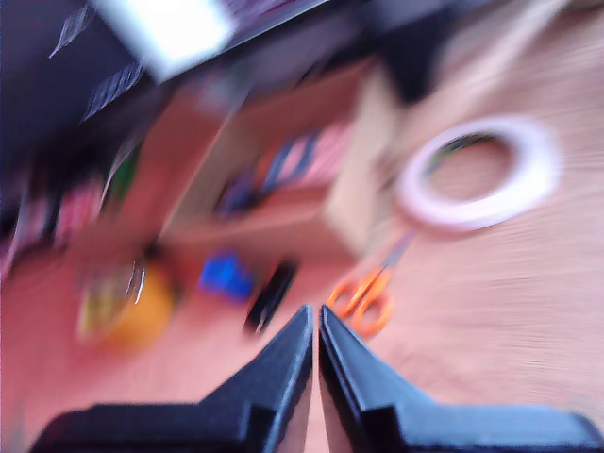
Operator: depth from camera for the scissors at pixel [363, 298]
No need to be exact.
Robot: 33 centimeters
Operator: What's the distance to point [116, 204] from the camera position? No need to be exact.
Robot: 70 centimeters
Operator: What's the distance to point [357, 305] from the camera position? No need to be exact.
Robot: 33 centimeters
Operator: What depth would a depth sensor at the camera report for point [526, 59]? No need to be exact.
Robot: 42 centimeters
